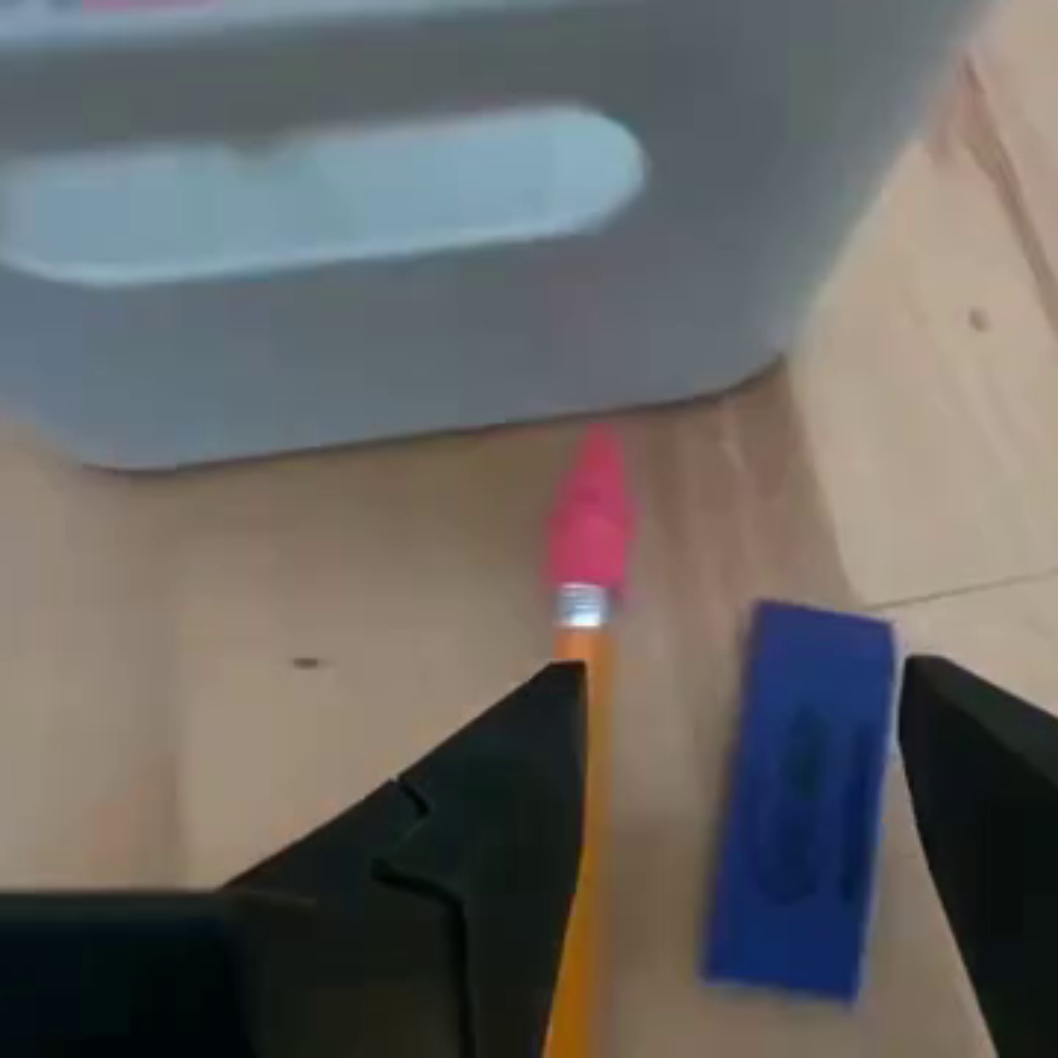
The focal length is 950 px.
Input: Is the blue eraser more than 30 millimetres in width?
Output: nope
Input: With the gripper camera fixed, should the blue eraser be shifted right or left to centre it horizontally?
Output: left
